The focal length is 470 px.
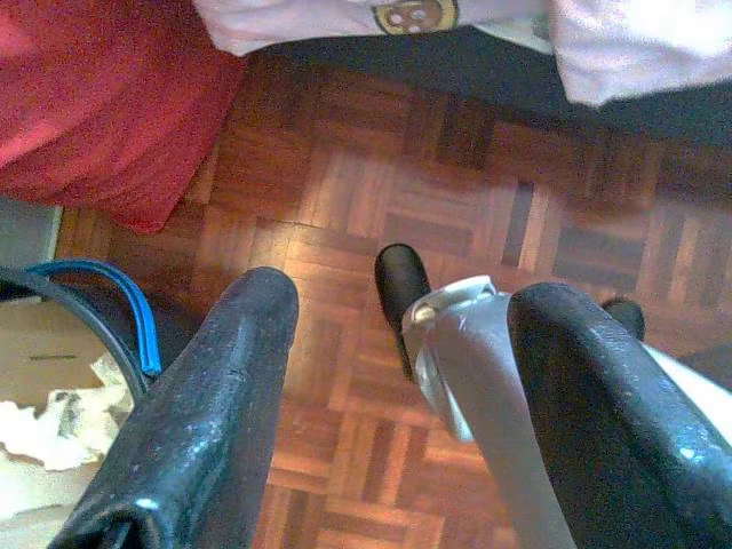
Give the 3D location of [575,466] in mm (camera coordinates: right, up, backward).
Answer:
(34, -31, -72)

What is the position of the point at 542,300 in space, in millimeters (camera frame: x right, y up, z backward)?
(35, -5, -90)

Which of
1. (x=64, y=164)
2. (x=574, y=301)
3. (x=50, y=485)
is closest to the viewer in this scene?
(x=574, y=301)

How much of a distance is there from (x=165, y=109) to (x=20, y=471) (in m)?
0.44

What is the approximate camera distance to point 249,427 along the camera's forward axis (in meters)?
0.07

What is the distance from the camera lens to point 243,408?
62 millimetres

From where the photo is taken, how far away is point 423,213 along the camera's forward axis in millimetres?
664

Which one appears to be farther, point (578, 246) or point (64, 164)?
point (578, 246)

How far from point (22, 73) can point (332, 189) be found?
14.89 inches

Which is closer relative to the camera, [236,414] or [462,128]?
[236,414]

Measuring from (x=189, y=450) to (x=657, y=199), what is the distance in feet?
2.52

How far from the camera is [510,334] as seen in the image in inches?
4.07

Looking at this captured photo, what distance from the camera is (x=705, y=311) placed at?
664mm

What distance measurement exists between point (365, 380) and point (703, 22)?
54.3 centimetres

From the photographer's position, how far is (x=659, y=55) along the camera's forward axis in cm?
35.0

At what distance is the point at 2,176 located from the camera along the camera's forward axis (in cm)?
40.8

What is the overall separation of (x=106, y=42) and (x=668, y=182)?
2.390ft

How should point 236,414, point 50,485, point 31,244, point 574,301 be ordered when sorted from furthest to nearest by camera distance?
point 31,244
point 50,485
point 574,301
point 236,414

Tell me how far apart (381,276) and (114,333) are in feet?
1.17

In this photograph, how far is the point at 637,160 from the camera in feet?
2.17

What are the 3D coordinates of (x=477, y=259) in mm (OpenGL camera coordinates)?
(164, 20, -665)

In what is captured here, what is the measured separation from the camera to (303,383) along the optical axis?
67.3 cm

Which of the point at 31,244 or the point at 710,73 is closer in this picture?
the point at 710,73
